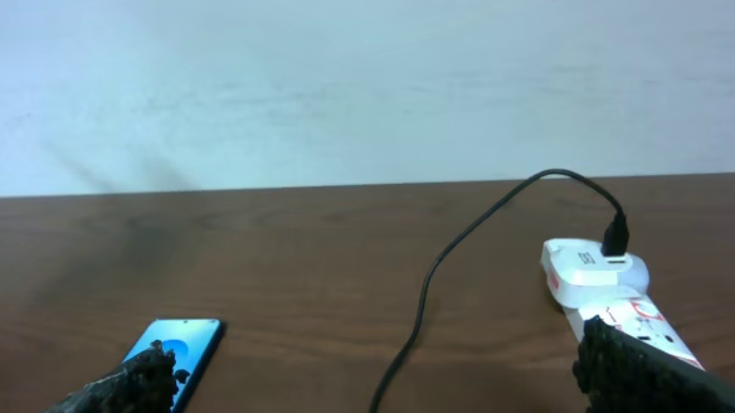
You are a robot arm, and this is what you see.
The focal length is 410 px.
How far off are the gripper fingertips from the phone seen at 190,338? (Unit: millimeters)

about 317 mm

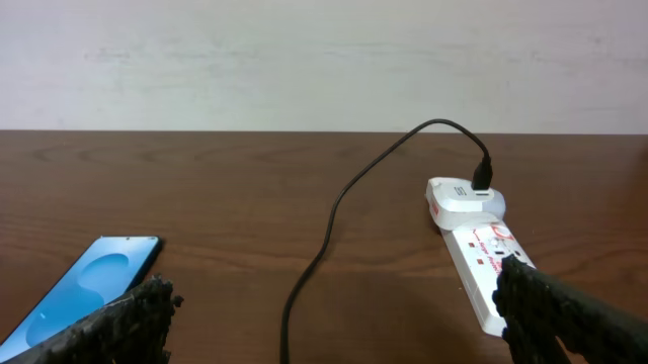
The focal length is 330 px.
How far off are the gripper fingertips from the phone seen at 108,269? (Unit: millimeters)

about 311 mm

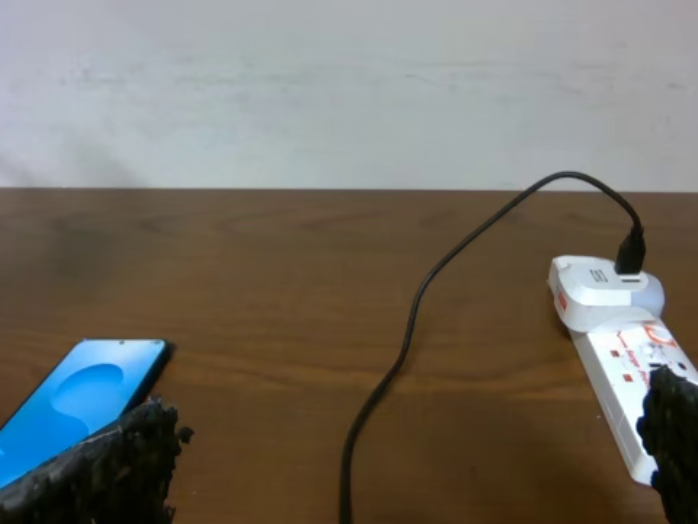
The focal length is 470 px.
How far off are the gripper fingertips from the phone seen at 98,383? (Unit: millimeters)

about 311 mm

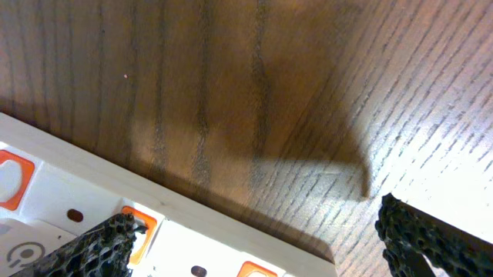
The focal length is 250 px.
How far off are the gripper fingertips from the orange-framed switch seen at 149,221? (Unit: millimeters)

about 38 mm

